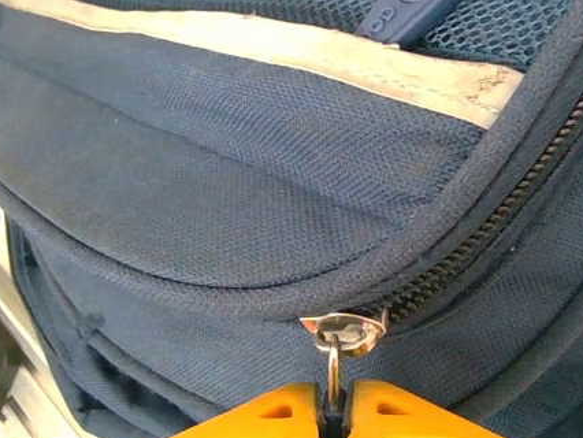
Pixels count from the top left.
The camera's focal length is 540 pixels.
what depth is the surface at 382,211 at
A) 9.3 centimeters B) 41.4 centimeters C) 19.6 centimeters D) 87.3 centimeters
A) 9.3 centimeters

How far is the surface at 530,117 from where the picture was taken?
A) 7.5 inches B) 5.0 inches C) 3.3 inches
C) 3.3 inches

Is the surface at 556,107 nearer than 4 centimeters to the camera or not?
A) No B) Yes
A) No

